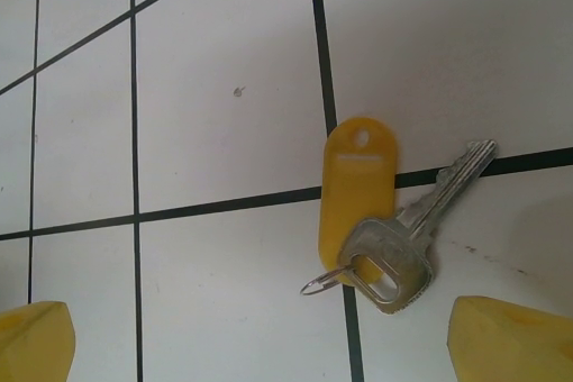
**Question:** Spatially speaking, is the gripper on the right-hand side of the yellow tag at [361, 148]?
**Answer:** No

**Question:** Is the key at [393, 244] to be moved right or left in the image to line up with the gripper, which stays still?
**Answer:** Left

**Question:** To head to the yellow tag, should the key move down or up in the image?
**Answer:** Up

